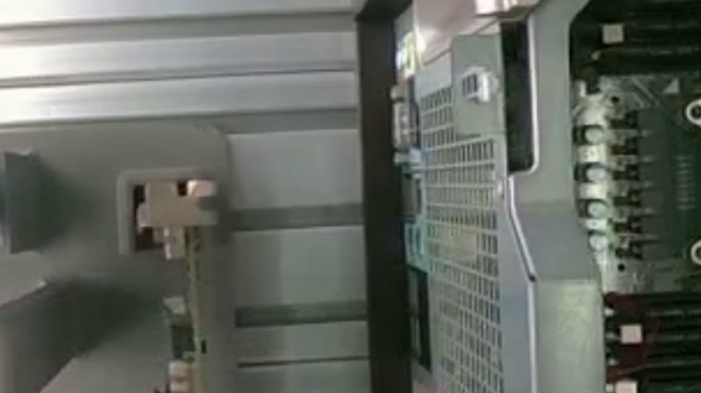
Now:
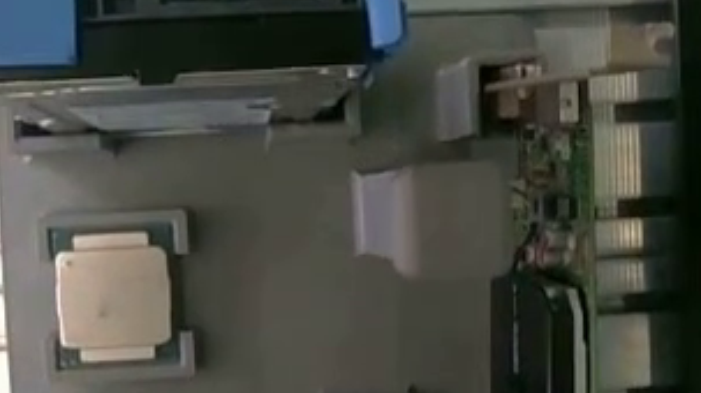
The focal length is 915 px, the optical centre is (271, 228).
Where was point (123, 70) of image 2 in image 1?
out of view
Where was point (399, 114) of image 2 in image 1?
[82, 221]
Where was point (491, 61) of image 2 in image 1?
[143, 181]
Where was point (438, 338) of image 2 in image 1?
out of view
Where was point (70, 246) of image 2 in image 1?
out of view
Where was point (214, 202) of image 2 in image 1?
out of view
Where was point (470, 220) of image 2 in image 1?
out of view
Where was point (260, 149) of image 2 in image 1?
out of view
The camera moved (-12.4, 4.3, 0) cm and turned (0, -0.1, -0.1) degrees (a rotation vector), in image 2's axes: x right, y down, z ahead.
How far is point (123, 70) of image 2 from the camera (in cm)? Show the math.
In image 1: out of view, so can't triangulate
Depth ~ 21.3 cm
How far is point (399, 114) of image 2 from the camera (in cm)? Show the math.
In image 1: (82, 221)
Lens distortion: small
Without the rotation = (82, 221) rotated by (0, 0.1, 0.1) degrees = (84, 221)
Parallax in x = 84 - 399 = -315 px
Pixels from centre = 84 - 271 = -187 px
Depth = (focal length * move right - pixels from centre * move ahead) / parallax = (915 * (-12.4) - (-187) * 0) / (-315) = (-11346 - 0) / (-315) = -11346 / (-315) = 36.0 cm
